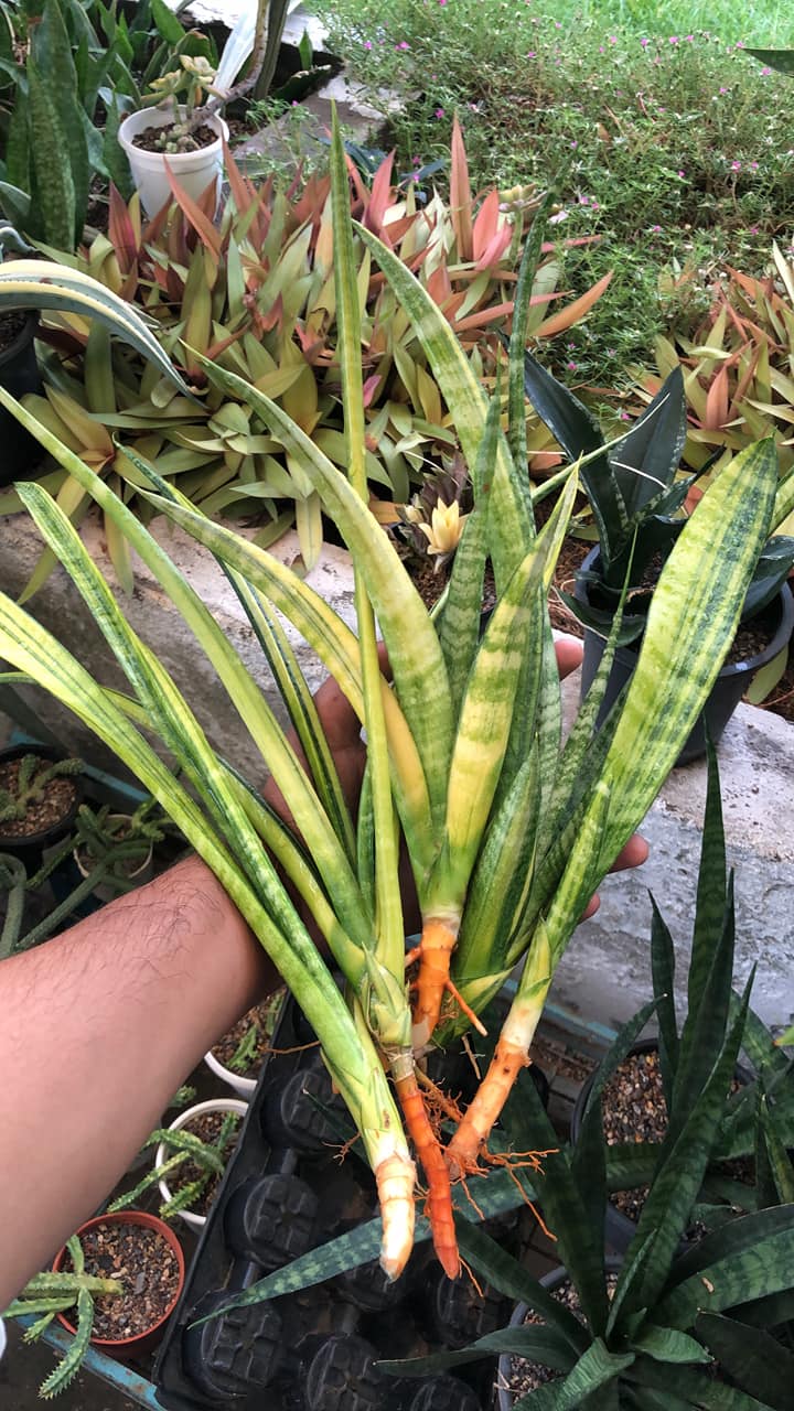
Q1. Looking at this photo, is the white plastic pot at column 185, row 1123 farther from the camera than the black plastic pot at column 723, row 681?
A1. Yes

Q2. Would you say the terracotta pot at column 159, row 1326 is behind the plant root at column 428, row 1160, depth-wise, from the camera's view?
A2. Yes

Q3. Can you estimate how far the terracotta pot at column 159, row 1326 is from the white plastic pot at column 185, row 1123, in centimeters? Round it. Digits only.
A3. 15

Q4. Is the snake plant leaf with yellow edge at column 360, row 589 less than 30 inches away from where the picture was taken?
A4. Yes

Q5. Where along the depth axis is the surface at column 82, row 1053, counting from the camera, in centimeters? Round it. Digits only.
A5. 60

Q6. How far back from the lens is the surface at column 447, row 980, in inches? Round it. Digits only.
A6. 23

